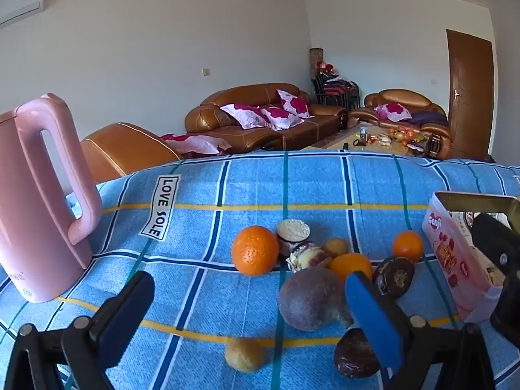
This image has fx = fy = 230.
Input: Would the camera flash's light be weaker by the time it reached the small yellow-green round fruit at pixel (243, 355) than at the big orange at pixel (254, 254)?
Output: no
Input: Starting a slow downward pan at the top of the picture, which would a viewer see before the other: the big orange at pixel (254, 254) or the small yellow-green round fruit at pixel (243, 355)?
Output: the big orange
Input: A scanner reads this picture one horizontal line at a time, beginning with the top line. Which of the big orange at pixel (254, 254) or the small yellow-green round fruit at pixel (243, 355) does it reach first?
Output: the big orange
Input: Someone says the small yellow-green round fruit at pixel (243, 355) is farther from the camera than the big orange at pixel (254, 254). Are they right?
Output: no
Input: Would taping a card over the left half of the image leave the blue checked cloth at pixel (172, 377) mostly uncovered?
Output: no
